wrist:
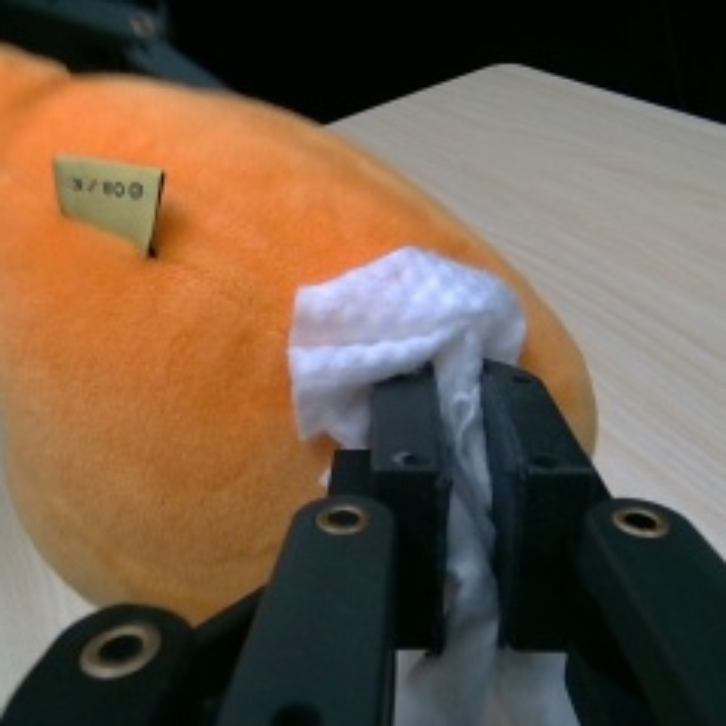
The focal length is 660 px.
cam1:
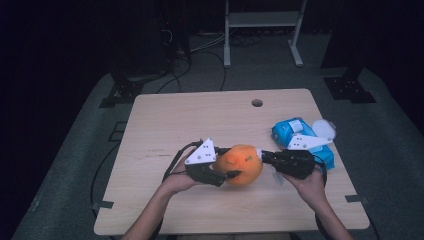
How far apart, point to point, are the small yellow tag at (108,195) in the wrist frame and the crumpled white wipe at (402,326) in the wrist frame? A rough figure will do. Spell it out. Two inches
